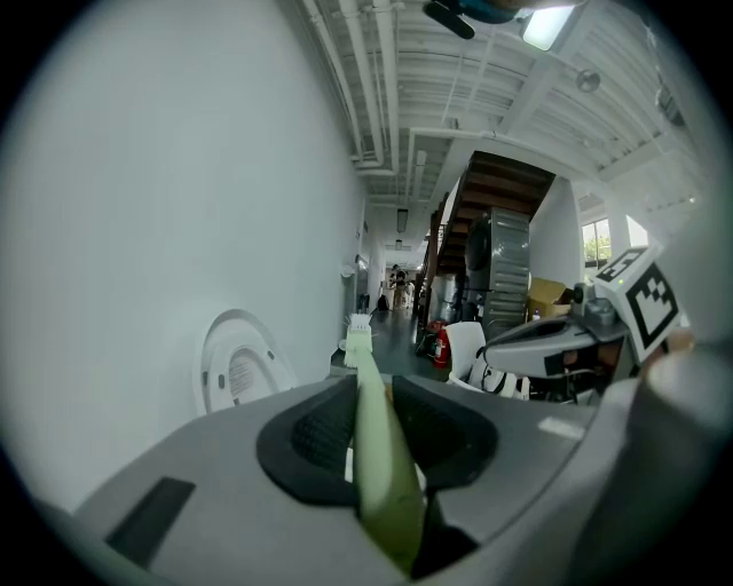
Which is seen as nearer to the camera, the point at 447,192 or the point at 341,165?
the point at 341,165

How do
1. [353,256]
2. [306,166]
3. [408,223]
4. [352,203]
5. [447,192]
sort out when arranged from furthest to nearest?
[408,223] > [447,192] > [353,256] > [352,203] > [306,166]

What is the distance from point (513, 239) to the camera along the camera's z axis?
4.560 feet

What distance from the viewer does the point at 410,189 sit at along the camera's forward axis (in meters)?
2.501

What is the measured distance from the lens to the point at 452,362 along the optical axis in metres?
1.067

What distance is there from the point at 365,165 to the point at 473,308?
6.755ft

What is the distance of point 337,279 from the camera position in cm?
168.2

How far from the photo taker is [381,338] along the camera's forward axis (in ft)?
8.666

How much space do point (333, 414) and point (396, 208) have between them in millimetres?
3538

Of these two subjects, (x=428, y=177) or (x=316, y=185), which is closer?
(x=316, y=185)

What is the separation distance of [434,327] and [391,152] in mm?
2080

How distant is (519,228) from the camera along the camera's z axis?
1.372 meters

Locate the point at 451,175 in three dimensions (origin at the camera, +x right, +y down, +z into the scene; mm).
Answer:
(1159, -1633, 2040)

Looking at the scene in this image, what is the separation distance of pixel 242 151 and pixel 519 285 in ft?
7.266

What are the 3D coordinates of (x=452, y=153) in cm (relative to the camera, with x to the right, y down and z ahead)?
(99.3, -164.0, 162.4)

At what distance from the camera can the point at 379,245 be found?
3840mm

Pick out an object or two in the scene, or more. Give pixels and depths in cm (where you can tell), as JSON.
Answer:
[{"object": "brush", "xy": [378, 459]}, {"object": "lid", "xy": [235, 367], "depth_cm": 46.3}]

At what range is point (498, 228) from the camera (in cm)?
141.2
